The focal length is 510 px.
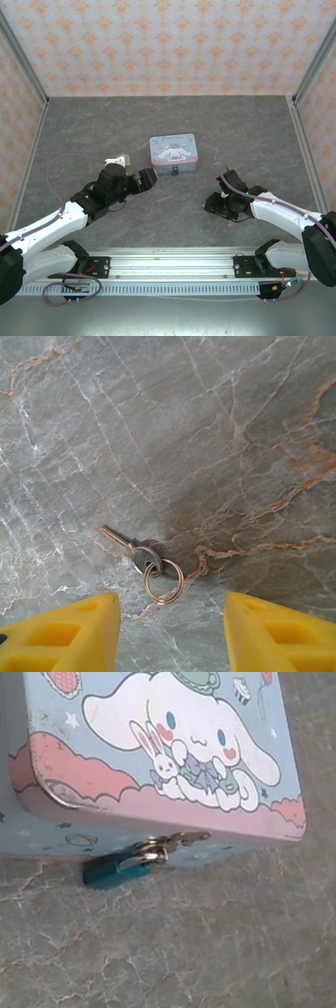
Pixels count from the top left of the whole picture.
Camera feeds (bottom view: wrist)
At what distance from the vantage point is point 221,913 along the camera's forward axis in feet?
1.104

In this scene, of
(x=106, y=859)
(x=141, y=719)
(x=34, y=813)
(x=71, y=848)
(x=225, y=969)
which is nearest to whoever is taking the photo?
(x=34, y=813)

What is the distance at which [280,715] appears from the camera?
29.8 cm

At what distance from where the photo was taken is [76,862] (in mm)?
259

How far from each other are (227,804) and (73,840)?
0.236 feet

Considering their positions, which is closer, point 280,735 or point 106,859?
point 106,859

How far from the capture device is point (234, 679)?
27.1cm

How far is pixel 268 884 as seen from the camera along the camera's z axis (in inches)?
15.24

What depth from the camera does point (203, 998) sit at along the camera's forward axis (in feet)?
0.989

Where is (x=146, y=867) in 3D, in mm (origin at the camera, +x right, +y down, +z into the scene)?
(-11, 14, 252)

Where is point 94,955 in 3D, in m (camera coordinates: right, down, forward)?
(-0.037, 0.058, 0.251)

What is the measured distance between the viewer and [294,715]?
498mm

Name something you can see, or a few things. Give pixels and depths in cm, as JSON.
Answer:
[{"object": "tin", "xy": [145, 710], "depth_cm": 21.1}, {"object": "padlock", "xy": [115, 869], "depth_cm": 24.6}]

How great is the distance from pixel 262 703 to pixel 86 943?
0.512 feet

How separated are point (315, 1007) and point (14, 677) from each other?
0.323 meters

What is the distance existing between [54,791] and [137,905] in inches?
5.15

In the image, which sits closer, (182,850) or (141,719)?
(141,719)

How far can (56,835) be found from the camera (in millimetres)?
201
